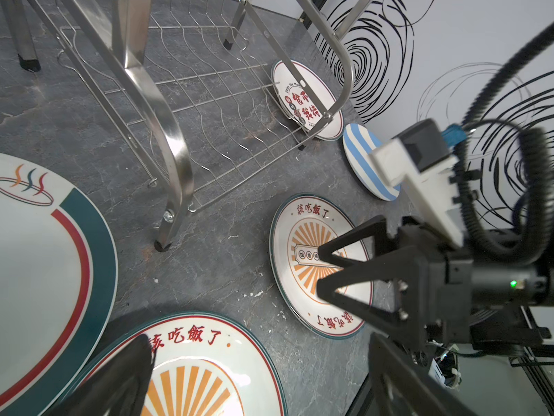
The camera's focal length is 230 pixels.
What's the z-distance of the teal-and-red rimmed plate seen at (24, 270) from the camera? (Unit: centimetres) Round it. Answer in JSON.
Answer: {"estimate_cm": 18}
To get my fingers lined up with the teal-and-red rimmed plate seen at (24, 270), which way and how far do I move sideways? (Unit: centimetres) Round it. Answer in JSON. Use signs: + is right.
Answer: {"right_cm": -18}
